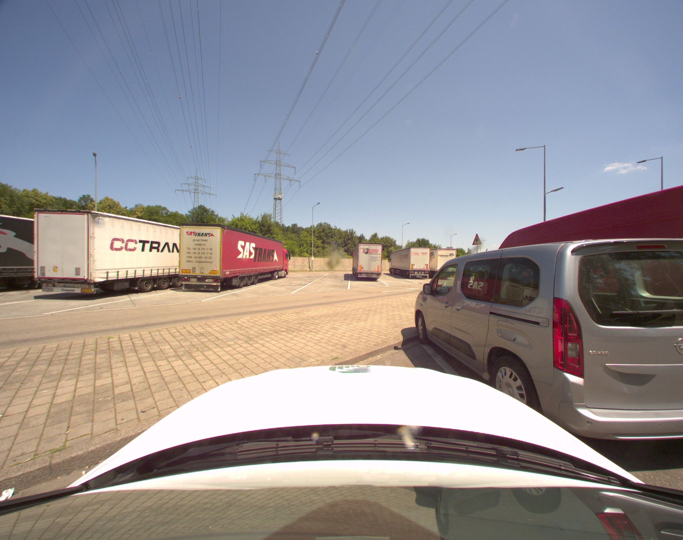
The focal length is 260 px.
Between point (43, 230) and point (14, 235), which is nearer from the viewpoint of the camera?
point (43, 230)

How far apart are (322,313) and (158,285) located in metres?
13.2

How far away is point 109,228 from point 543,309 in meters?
16.7

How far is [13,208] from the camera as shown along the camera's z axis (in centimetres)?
7161

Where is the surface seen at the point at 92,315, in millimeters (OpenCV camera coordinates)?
(-8416, 1539, 8462)

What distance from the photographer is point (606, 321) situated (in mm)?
1912

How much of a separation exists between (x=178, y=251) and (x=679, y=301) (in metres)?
17.7

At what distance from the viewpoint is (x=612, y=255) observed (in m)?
2.15

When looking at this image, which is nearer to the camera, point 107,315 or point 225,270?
point 107,315

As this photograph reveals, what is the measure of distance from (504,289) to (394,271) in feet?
136

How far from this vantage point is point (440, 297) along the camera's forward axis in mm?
4179

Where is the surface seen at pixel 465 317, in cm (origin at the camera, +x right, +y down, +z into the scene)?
(156, 63, 333)

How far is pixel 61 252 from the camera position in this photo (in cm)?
1149

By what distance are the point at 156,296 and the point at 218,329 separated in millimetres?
10455

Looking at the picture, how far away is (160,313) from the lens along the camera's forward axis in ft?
28.9

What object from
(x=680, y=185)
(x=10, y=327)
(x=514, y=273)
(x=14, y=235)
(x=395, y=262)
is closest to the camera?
(x=514, y=273)

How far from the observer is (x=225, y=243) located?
15.6m

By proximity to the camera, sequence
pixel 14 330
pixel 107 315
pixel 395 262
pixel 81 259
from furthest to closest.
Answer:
pixel 395 262
pixel 81 259
pixel 107 315
pixel 14 330

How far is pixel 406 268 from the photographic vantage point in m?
33.9

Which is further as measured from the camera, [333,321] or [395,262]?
[395,262]

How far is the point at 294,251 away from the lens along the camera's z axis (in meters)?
49.1

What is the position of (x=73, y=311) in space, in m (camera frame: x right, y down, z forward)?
(-9.96, 1.56, 9.34)

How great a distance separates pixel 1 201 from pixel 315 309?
119 metres
